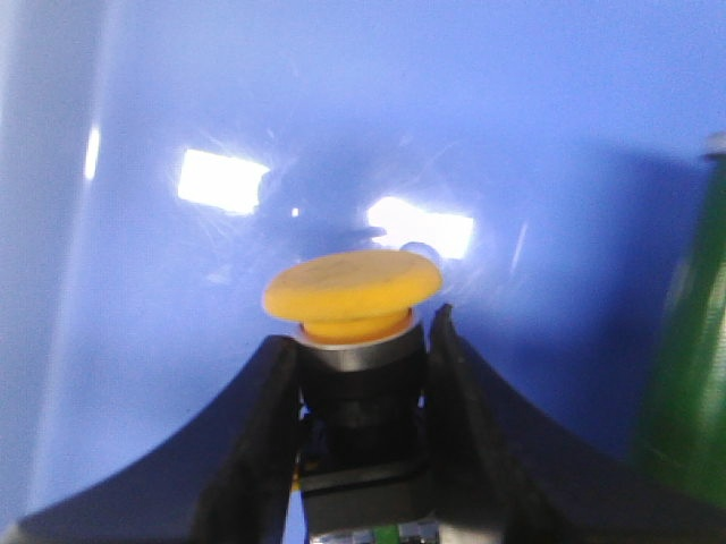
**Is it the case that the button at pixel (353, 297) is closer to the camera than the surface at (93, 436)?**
Yep

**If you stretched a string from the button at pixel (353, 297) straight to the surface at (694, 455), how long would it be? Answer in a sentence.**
They're about 8.1 centimetres apart.

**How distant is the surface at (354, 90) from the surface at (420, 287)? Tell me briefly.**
Around 8.4 centimetres, point to point.

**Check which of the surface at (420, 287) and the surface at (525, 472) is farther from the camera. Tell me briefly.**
Looks like the surface at (420, 287).

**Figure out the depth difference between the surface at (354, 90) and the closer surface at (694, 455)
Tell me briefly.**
Close to 5.5 centimetres.

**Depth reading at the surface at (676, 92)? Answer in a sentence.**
The camera is 17.0 centimetres from the surface at (676, 92).

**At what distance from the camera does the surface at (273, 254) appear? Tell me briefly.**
Looks like 18.1 centimetres.

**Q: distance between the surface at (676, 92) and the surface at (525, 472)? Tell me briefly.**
Around 14.9 centimetres.

